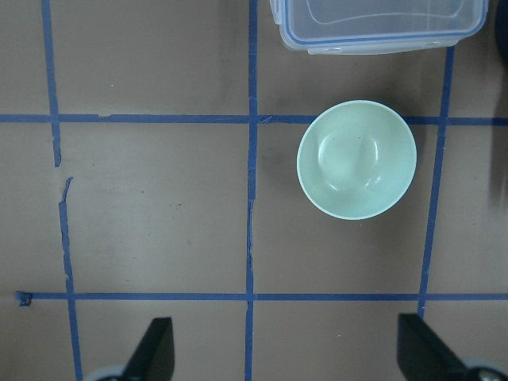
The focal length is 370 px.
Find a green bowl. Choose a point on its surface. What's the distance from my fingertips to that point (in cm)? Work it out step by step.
Where the fingertips would meet: pixel (282, 323), depth ≈ 16.0 cm
Green bowl: pixel (357, 151), depth ≈ 46.4 cm
Ahead = object depth − fingertip depth = 46.4 − 16.0 = 30.4 cm
Right of the fingertips ≈ 11.6 cm
Down from the fingertips ≈ -10.7 cm
Straight-line distance = √(ahead² + right² + down²) = √(30.4² + 11.6² + (-10.7)²) = 34.3 cm
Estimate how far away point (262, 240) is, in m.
0.491
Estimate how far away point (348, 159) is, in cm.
46.7
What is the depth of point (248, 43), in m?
0.440
